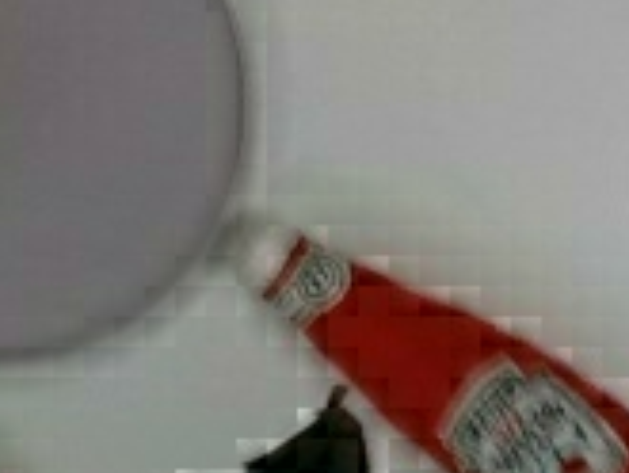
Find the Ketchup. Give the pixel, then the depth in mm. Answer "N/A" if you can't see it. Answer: (x=455, y=387), 498 mm
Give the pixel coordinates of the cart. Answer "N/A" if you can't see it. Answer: N/A
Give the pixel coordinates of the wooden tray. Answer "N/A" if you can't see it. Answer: N/A
